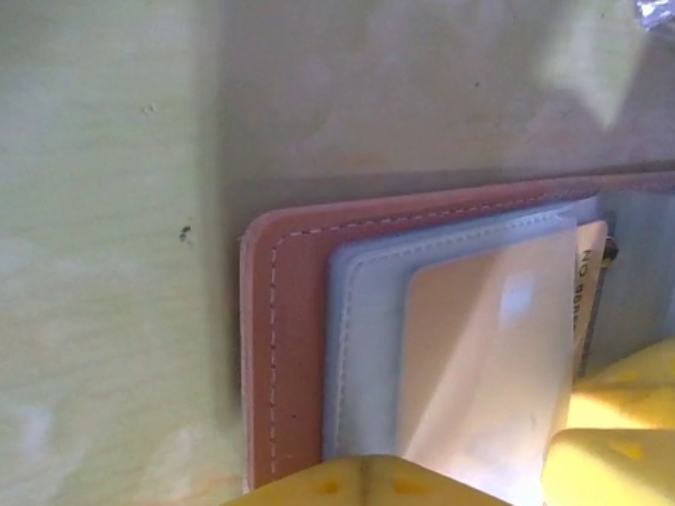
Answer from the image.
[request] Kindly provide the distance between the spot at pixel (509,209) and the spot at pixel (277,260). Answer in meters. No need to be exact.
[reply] Best guess: 0.05 m.
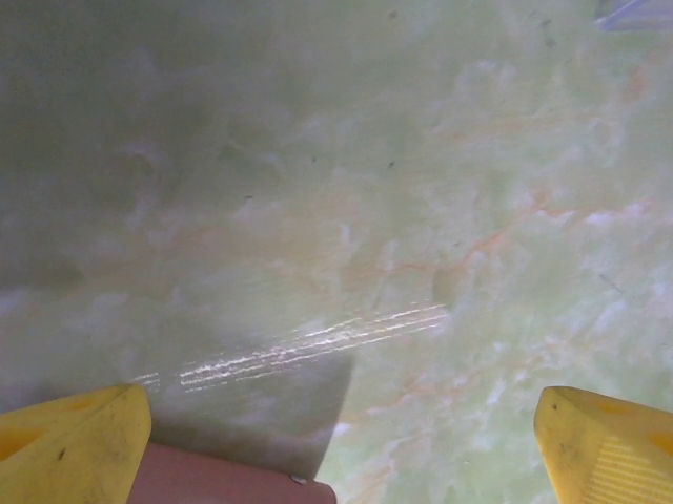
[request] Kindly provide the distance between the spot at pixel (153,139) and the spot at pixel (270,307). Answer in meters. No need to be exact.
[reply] Best guess: 0.07 m.
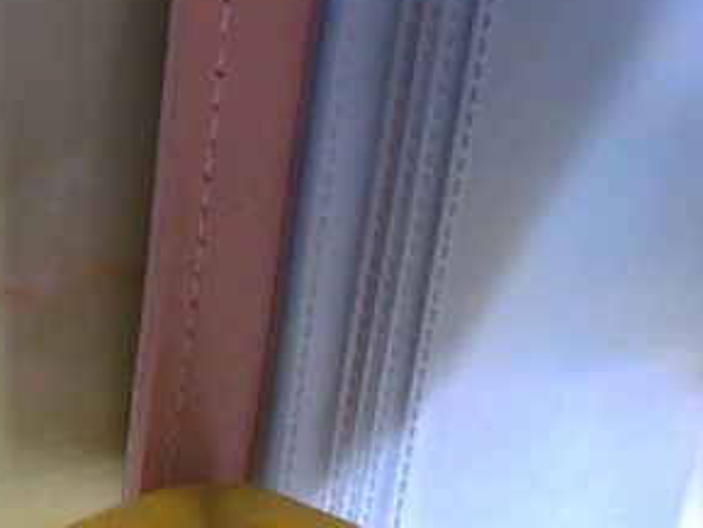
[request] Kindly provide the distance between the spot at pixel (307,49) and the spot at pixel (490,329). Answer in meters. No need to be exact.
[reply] Best guess: 0.04 m.
